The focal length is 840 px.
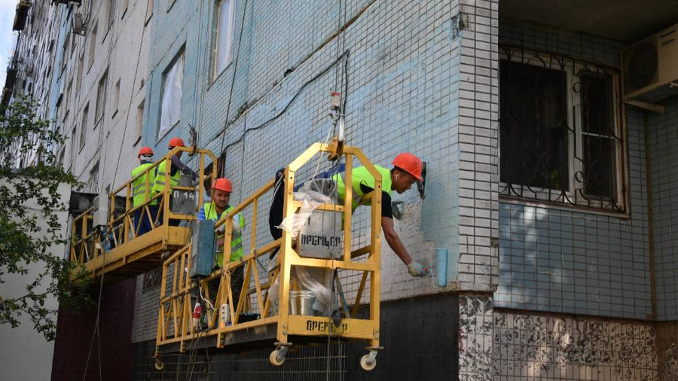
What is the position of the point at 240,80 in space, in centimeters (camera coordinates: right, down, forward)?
(-143, -161, 1217)

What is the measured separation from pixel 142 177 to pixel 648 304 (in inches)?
329

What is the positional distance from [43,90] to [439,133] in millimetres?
37843

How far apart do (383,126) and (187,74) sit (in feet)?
26.4

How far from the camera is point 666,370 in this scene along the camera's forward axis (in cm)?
757

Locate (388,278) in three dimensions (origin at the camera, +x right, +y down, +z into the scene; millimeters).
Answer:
(423, 752, 7168)

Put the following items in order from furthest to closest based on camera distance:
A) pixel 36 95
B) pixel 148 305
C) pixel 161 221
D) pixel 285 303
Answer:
pixel 36 95 → pixel 148 305 → pixel 161 221 → pixel 285 303

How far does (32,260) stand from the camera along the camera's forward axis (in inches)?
512

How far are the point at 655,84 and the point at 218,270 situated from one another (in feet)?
14.9

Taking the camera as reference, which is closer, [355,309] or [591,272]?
[355,309]

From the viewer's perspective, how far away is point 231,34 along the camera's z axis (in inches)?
523

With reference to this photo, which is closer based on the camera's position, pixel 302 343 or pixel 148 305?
pixel 302 343

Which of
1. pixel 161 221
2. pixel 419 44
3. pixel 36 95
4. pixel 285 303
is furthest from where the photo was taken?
pixel 36 95

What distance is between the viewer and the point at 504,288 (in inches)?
282

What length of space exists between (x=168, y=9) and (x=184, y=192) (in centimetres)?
728

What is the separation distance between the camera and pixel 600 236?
775 cm

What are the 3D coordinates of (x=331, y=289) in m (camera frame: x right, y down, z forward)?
(-0.06, 0.73, 6.19)

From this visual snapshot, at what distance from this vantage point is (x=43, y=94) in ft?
134

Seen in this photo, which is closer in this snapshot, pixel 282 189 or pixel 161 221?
pixel 282 189

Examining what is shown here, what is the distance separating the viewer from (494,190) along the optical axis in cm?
639

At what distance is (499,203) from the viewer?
7195 millimetres

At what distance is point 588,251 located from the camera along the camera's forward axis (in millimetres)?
7633

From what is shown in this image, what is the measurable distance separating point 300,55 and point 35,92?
39006mm
